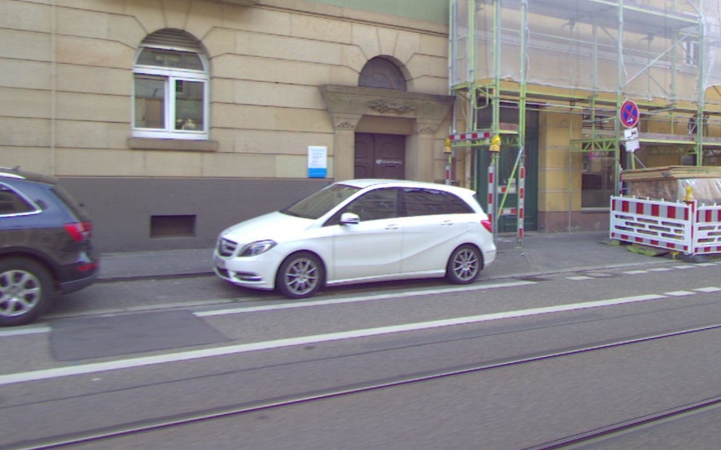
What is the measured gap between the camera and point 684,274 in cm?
978

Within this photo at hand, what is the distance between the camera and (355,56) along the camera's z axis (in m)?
13.0

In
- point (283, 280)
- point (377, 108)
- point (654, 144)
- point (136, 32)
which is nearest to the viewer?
point (283, 280)

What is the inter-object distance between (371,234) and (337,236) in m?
0.51

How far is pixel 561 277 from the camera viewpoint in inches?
376

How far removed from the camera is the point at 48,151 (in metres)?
10.5

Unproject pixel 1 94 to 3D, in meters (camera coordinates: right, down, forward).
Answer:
(-5.71, -2.01, 10.19)

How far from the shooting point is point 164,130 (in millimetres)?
11309

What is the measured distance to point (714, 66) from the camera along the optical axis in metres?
16.2

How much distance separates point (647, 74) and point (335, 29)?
996cm

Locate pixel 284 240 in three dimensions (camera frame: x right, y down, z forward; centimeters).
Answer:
(-99, 19, 838)

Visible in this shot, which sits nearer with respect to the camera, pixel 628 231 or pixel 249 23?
pixel 249 23

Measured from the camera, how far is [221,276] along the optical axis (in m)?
9.23

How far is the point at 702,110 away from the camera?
18274 millimetres

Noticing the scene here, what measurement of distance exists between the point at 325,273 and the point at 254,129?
4442 mm

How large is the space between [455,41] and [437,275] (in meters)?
6.44

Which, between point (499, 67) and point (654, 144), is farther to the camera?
point (654, 144)

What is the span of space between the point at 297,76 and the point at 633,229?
26.2 feet

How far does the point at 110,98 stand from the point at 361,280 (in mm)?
5451

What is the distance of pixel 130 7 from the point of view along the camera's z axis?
10.9m

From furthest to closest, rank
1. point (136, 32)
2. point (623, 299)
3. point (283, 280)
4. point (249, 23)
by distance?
point (249, 23) > point (136, 32) > point (283, 280) > point (623, 299)

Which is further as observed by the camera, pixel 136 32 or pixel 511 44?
pixel 511 44

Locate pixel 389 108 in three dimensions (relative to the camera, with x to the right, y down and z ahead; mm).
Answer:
(626, -2395, 13300)
